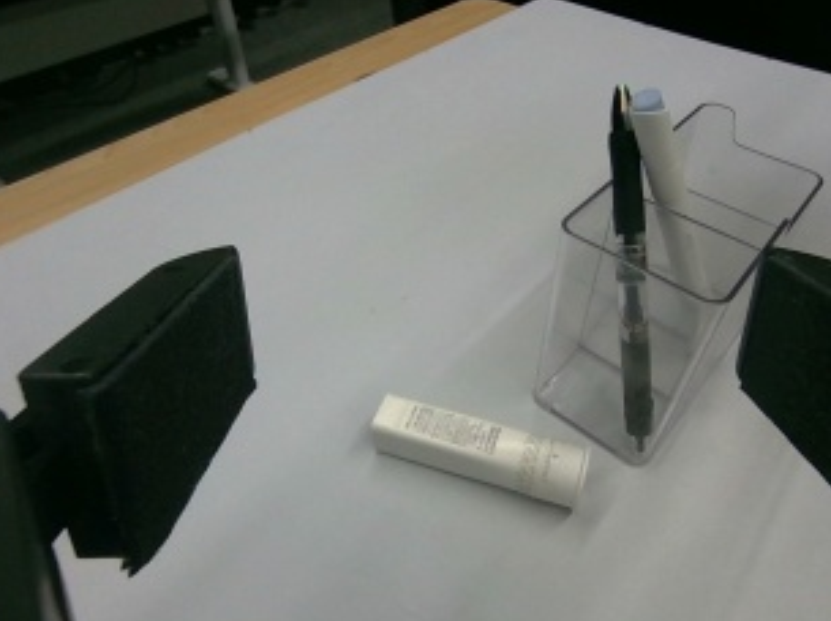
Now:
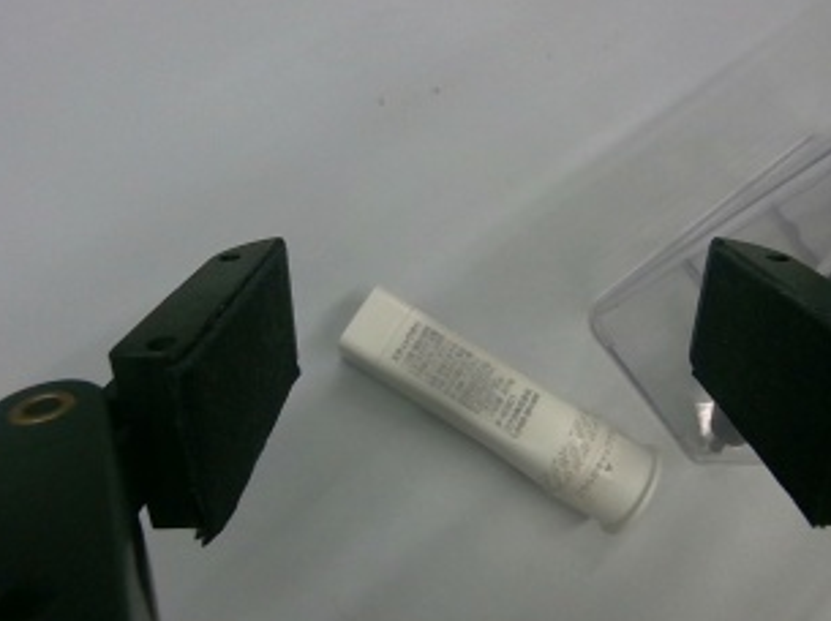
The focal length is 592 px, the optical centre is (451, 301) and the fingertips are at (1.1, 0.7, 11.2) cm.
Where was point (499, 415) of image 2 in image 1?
[478, 443]
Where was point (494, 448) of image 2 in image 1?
[485, 477]
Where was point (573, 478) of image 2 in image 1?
[535, 469]
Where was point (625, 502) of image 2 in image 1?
[573, 476]
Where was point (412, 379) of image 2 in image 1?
[420, 437]
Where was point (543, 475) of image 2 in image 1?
[519, 481]
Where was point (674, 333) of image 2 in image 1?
[596, 393]
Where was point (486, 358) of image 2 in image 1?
[463, 415]
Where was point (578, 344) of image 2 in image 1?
[530, 411]
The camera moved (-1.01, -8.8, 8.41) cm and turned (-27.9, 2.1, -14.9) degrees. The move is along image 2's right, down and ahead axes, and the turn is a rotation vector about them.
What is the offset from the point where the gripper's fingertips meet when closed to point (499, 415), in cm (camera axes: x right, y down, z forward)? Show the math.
Match in image 1: (478, 443)
Lens distortion: small
With the camera's turn undone = (478, 443) rotated by (27.9, -2.1, 14.9) degrees = (457, 152)
Shift in y = 152 − 415 = -263 px
Pixels from centre = 152 − 301 = -149 px
Depth = (focal length × move down − pixels from centre × move ahead) / shift = (592 × (-8.8) − (-149) × 8.41) / (-263) = (-5209.6 − (-1253.09)) / (-263) = -3956.51 / (-263) = 15.0 cm
Right of the camera = (x − centre x) × depth / focal length = (499 − 451) × 15.0 / 592 = 1.2 cm
Down from the camera = (y − centre y) × depth / focal length = (415 − 301) × 15.0 / 592 = 2.9 cm
From the fingertips = (right, down, depth) − fingertips = (1.2, 2.9, 15.0) − (1.1, 0.7, 11.2) = (0.1, 2.2, 3.8) cm
Between the fingers? no
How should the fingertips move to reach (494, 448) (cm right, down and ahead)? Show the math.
Match in image 1: (485, 477)
Lens distortion: small
With the camera's turn undone = (485, 477) rotated by (27.9, -2.1, 14.9) degrees = (455, 185)
Shift in y = 185 − 448 = -263 px
Pixels from centre = 185 − 301 = -116 px
Depth = (focal length × move down − pixels from centre × move ahead) / shift = (592 × (-8.8) − (-116) × 8.41) / (-263) = (-5209.6 − (-975.56)) / (-263) = -4234.04 / (-263) = 16.1 cm
Right of the camera = (x − centre x) × depth / focal length = (494 − 451) × 16.1 / 592 = 1.2 cm
Down from the camera = (y − centre y) × depth / focal length = (448 − 301) × 16.1 / 592 = 4.0 cm
From the fingertips = (right, down, depth) − fingertips = (1.2, 4.0, 16.1) − (1.1, 0.7, 11.2) = (0.1, 3.3, 4.9) cm
Between the fingers? no
